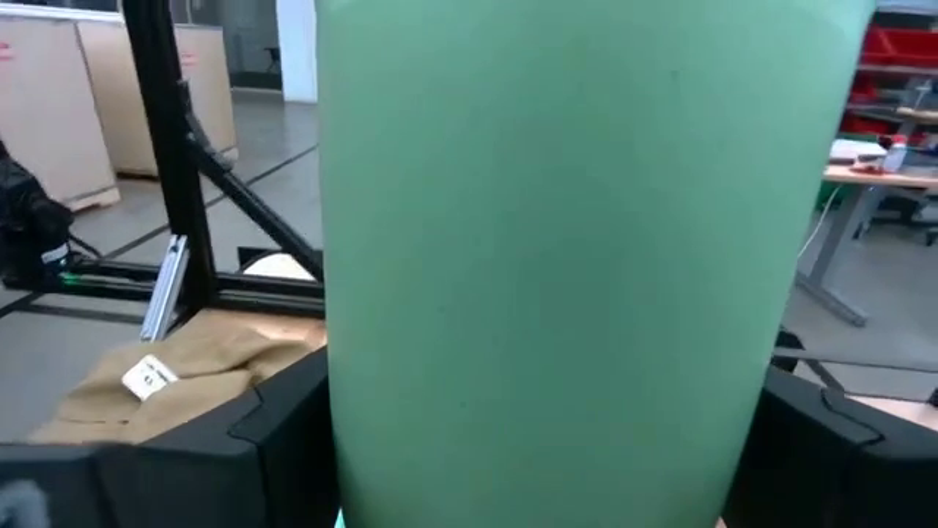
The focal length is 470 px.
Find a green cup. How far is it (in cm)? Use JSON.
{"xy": [588, 251], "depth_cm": 5.0}
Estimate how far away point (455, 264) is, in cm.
5.3
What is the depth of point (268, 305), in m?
0.635
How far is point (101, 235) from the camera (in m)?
2.755
